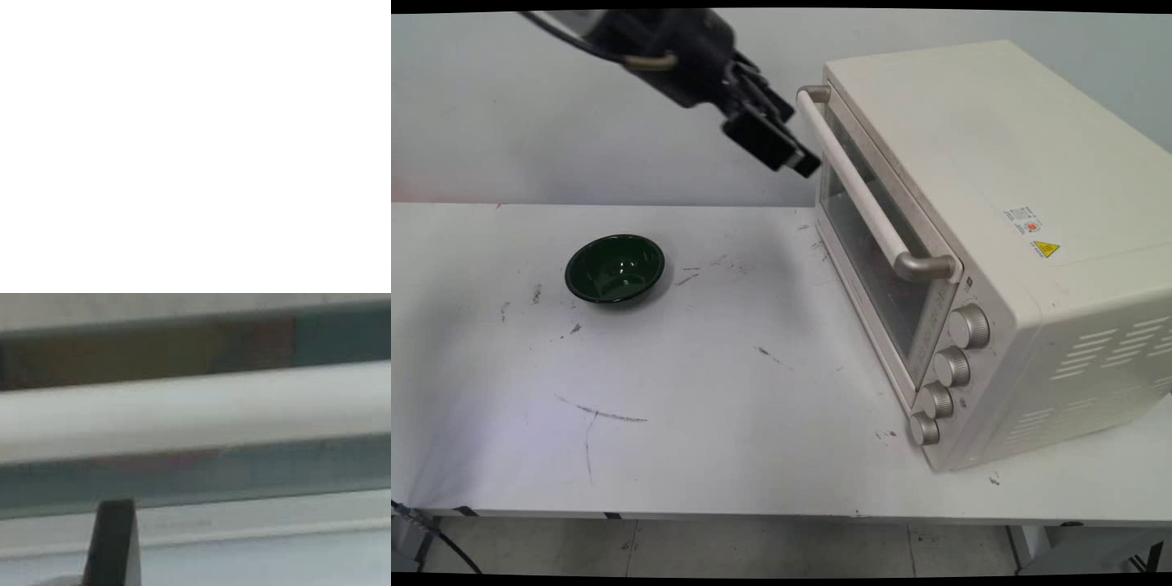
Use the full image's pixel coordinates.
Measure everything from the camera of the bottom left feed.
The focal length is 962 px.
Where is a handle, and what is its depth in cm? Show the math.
Position in the image: (193, 416)
Opposite edges: (190, 378), (195, 447)
Apparent span = √((195 − 190)² + (447 − 378)²) = 69 px
Physical span ≈ 2.1 cm
Depth = focal length × physical span / apparent span = 962 × 2.1 / 69 = 29.3 cm
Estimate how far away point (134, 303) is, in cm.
30.1
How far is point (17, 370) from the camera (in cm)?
34.0
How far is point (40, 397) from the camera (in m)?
0.282
